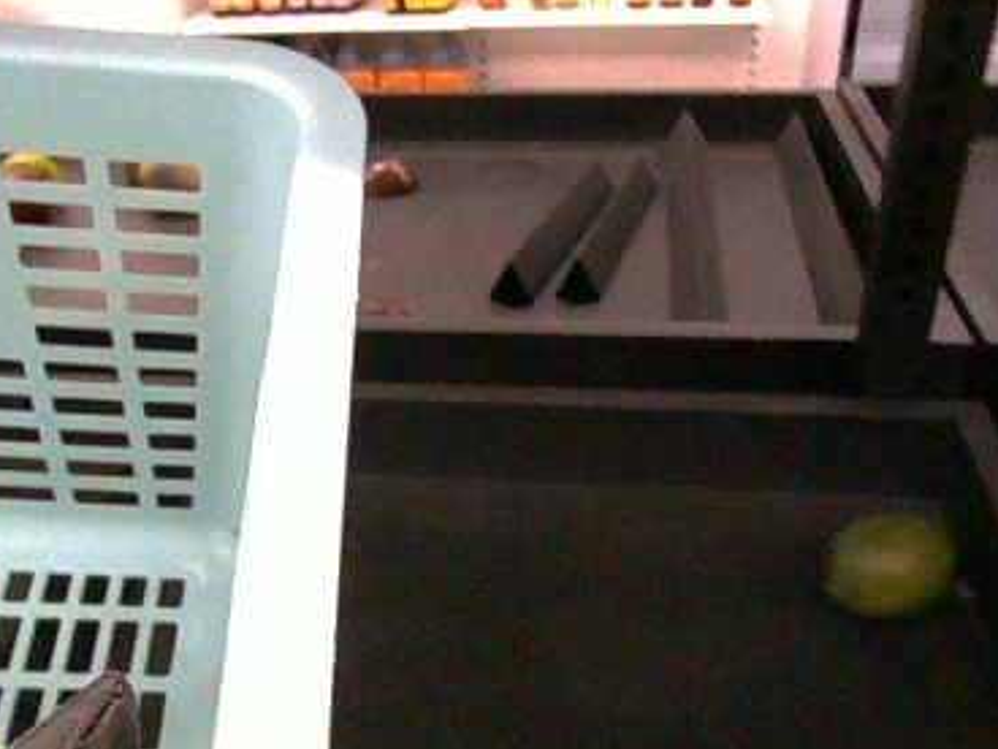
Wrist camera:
For the yellow-green fruit at (893, 565), the width is 8.4 centimetres.
The camera sees the yellow-green fruit at (893, 565) at a depth of 69.2 centimetres.
